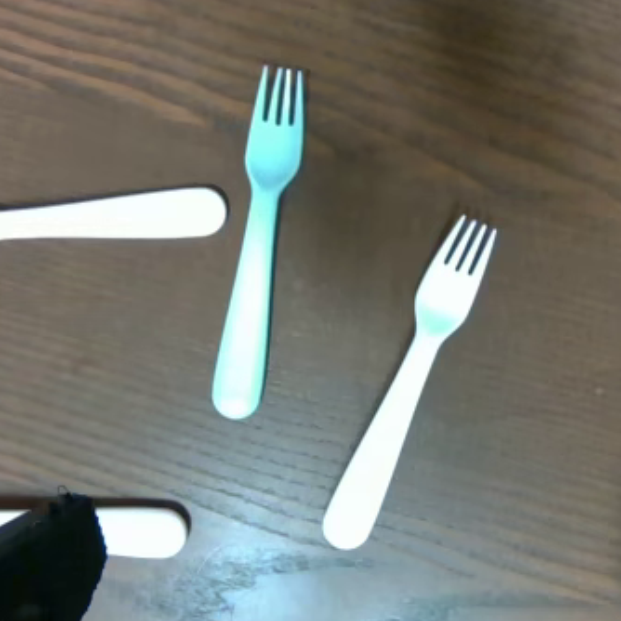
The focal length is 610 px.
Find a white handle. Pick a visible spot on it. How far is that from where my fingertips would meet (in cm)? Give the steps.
Where the fingertips would meet: at (369, 529), depth ≈ 9.5 cm
White handle: at (359, 493), depth ≈ 28.0 cm
Forward = object depth − fingertip depth = 28.0 − 9.5 = 18.5 cm
Right of the fingertips ≈ -0.6 cm
Down from the fingertips ≈ 4.9 cm
Total distance = √(forward² + right² + down²) = √(18.5² + (-0.6)² + 4.9²) = 19.1 cm
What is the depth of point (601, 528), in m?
0.285
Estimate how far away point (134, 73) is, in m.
0.283
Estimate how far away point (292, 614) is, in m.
0.278
